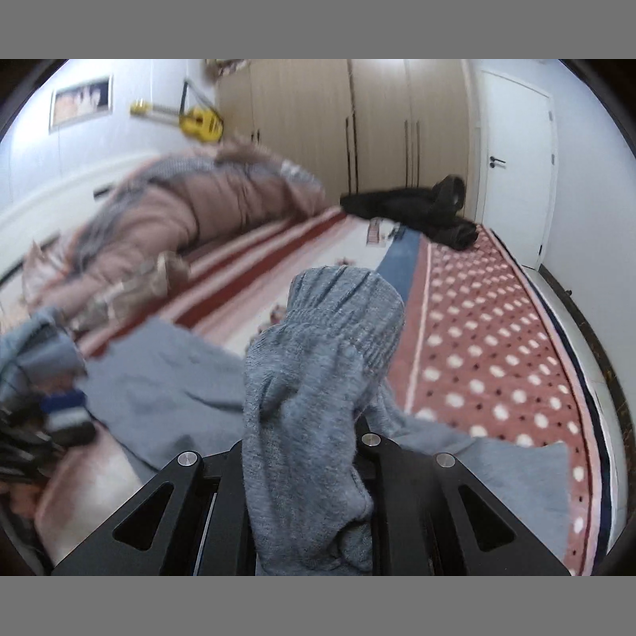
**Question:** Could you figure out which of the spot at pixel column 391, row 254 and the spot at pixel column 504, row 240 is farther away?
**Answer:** The spot at pixel column 504, row 240

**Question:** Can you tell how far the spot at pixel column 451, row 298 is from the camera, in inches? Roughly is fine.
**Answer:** 15 inches

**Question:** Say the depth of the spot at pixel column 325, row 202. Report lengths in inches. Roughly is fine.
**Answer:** 36 inches

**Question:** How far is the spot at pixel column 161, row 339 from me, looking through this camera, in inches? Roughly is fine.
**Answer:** 13 inches

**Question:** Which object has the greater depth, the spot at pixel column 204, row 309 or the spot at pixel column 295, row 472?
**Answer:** The spot at pixel column 204, row 309

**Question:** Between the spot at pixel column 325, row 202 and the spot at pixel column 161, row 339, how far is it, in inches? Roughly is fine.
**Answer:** 33 inches

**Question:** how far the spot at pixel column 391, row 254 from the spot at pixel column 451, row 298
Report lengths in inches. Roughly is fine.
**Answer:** 9 inches

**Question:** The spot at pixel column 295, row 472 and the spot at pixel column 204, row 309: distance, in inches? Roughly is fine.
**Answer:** 16 inches

